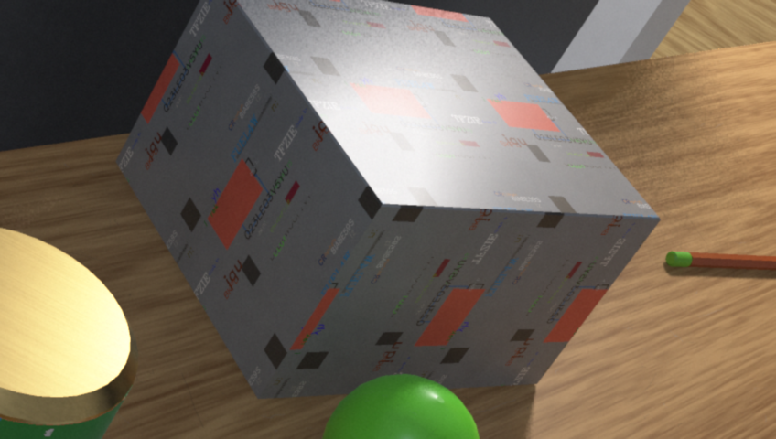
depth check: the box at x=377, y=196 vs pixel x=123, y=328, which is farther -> The box at x=377, y=196.
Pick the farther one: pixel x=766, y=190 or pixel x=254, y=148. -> Pixel x=766, y=190.
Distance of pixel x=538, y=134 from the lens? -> Around 0.676 m.
